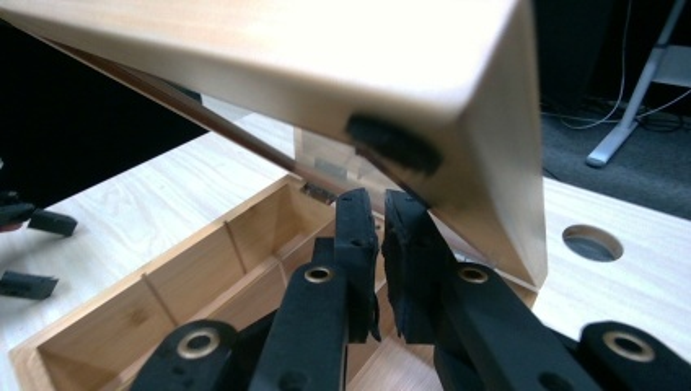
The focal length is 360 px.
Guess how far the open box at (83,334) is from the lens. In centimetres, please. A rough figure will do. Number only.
23
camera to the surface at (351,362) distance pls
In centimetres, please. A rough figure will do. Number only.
25
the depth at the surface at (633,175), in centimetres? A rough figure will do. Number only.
146
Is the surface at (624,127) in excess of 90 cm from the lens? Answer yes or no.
Yes
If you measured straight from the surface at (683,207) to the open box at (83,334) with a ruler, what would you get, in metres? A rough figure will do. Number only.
1.75
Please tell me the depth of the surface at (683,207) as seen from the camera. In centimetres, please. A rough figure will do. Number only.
128
